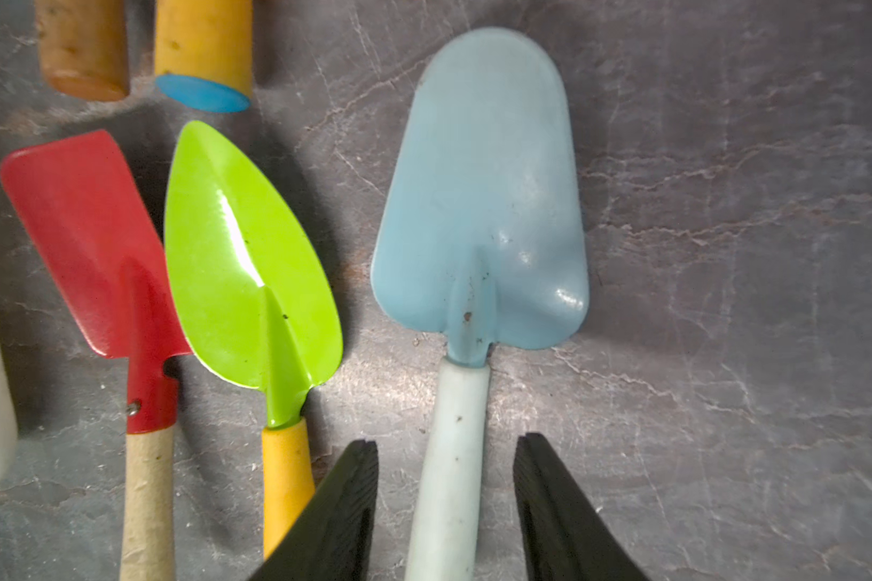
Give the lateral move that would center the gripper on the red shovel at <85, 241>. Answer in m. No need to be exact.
0.16 meters to the left
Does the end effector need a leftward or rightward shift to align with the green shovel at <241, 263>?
Left
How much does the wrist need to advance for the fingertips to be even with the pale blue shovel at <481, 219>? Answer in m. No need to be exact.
Around 0.04 meters
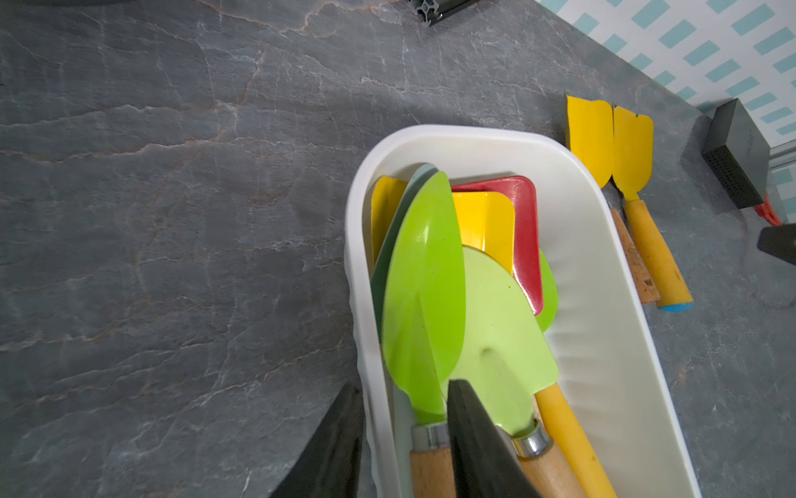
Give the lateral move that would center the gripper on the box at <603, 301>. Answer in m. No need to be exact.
0.14 meters to the right
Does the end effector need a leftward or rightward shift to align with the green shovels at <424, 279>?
Right
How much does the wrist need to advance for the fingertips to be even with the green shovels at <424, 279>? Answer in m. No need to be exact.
Around 0.05 meters
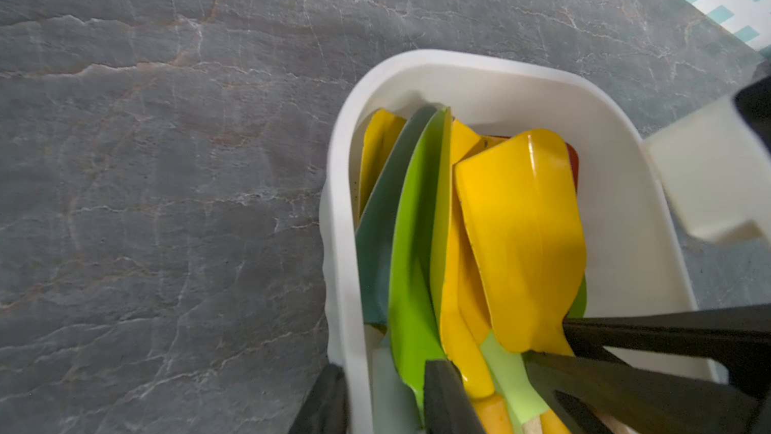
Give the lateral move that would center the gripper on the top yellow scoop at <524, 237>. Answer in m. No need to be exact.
0.07 meters to the right
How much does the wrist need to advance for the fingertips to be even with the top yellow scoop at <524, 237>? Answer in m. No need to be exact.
Around 0.07 meters
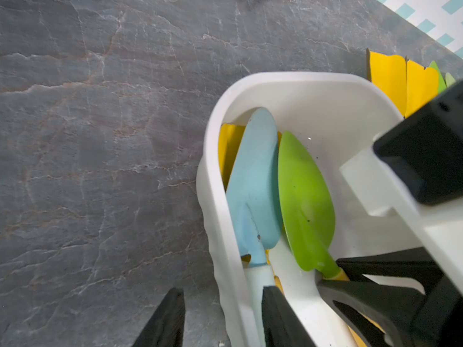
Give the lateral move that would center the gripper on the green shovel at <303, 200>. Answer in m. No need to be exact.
0.07 meters to the right
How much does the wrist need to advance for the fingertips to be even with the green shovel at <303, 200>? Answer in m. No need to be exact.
Around 0.09 meters
